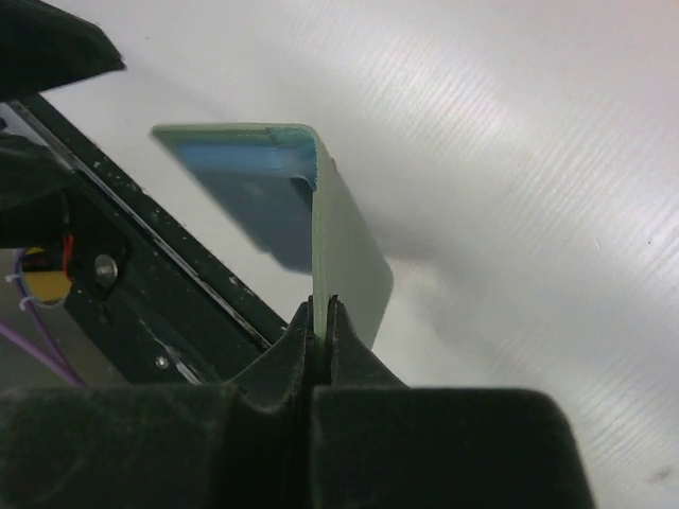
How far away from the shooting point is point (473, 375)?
256mm

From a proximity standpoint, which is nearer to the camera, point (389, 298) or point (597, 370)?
point (597, 370)

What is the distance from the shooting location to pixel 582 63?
0.22m

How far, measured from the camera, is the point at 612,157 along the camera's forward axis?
0.22m

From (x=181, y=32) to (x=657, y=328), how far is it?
0.38m

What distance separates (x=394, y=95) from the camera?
263mm

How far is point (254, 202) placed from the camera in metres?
0.17

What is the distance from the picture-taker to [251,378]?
83 mm

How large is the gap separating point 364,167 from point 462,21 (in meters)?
0.10

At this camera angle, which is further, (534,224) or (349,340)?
(534,224)

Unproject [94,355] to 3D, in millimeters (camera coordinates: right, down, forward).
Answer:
(-243, 97, 404)

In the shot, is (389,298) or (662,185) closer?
(662,185)

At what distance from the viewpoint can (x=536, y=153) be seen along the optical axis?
0.23 metres

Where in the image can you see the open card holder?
(345, 249)

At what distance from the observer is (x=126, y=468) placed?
3.0 cm

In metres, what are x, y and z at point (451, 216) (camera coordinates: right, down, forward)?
(0.067, -0.024, 0.254)

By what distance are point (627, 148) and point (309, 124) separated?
0.19 meters

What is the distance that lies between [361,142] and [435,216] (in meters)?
0.07
